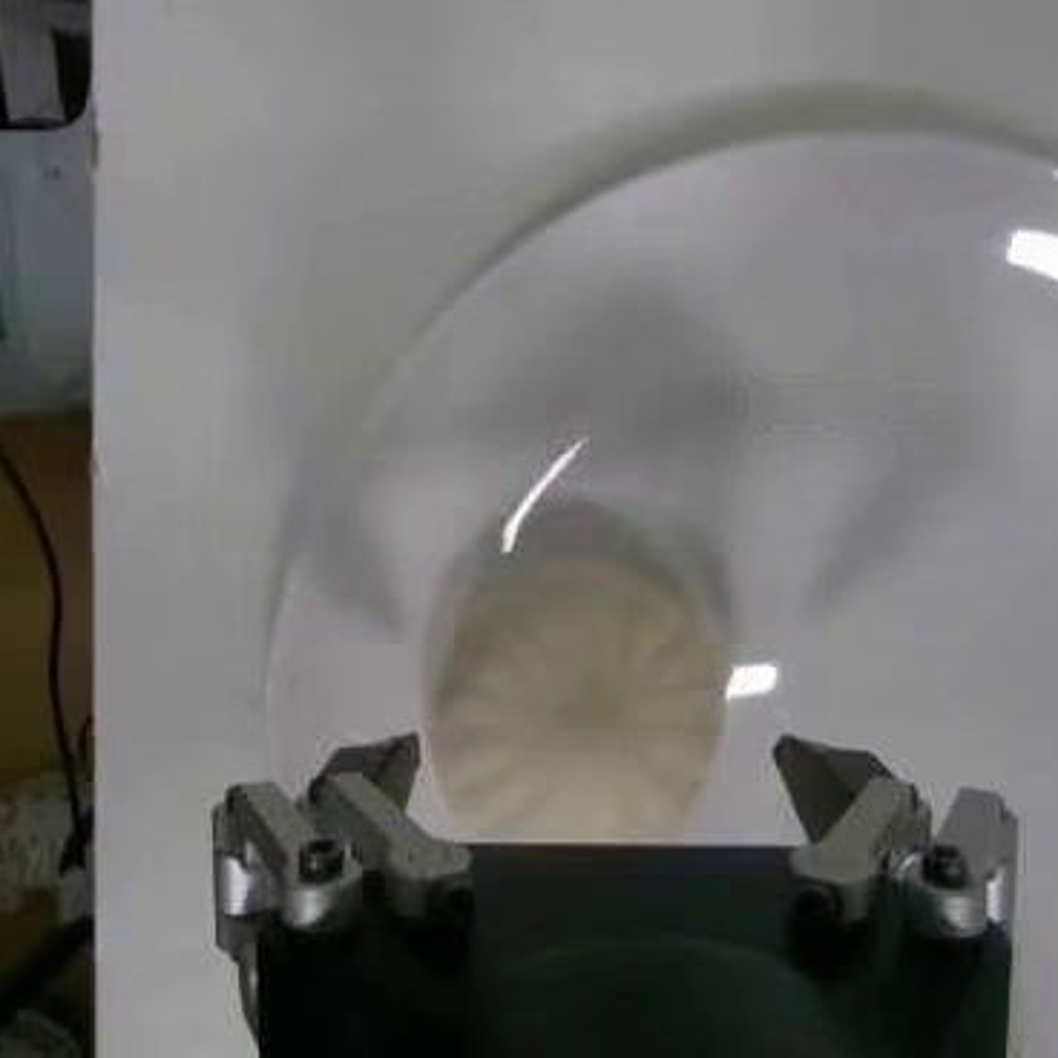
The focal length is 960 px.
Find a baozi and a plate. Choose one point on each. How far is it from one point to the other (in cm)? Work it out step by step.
Baozi: pixel (576, 688), depth ≈ 27.3 cm
Plate: pixel (1007, 516), depth ≈ 27.3 cm
Difference across the image ≈ 13.4 cm
Depth difference = 27.3 - 27.3 = 0.0 cm
Distance = √(difference across the image² + depth difference²) = √(13.4² + 0.0²) = 13.4 cm
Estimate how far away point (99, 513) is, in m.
0.28
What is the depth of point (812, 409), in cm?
27.1
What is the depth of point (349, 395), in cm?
27.5
